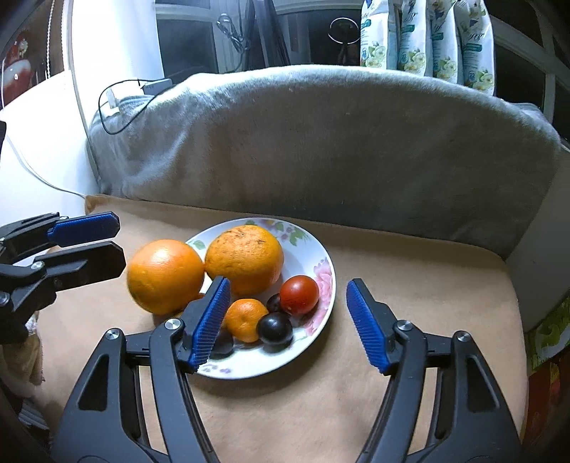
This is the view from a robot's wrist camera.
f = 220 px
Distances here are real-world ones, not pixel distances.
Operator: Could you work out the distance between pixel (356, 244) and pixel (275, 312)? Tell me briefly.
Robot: As the crow flies, pixel (356, 244) to pixel (275, 312) is 122 mm.
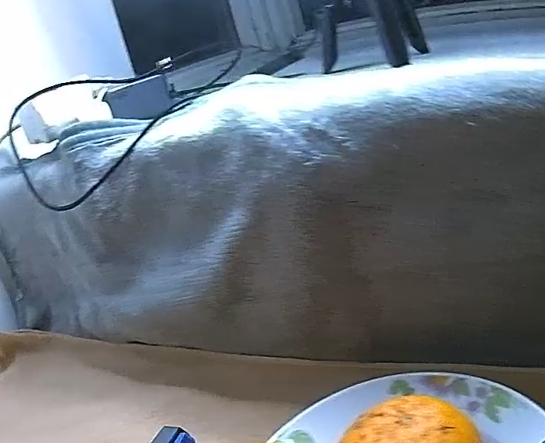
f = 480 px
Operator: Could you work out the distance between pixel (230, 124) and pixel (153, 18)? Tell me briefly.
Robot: As the crow flies, pixel (230, 124) to pixel (153, 18) is 683 mm.
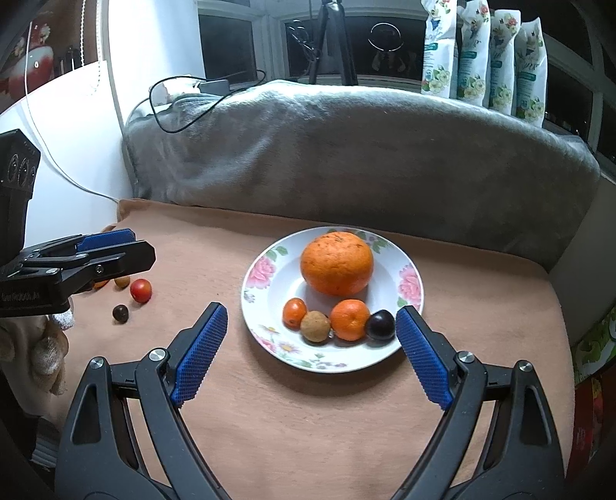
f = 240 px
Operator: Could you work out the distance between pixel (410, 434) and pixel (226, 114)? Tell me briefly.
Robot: As the crow flies, pixel (410, 434) to pixel (226, 114) is 400 mm.
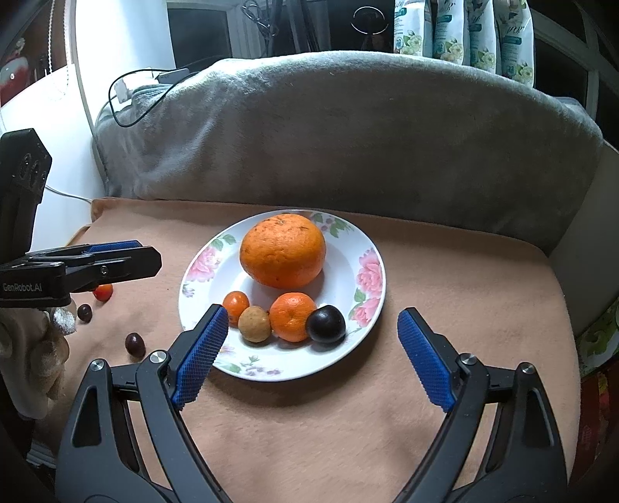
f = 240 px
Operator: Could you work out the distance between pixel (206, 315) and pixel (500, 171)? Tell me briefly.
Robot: As the crow flies, pixel (206, 315) to pixel (500, 171) is 265 mm.
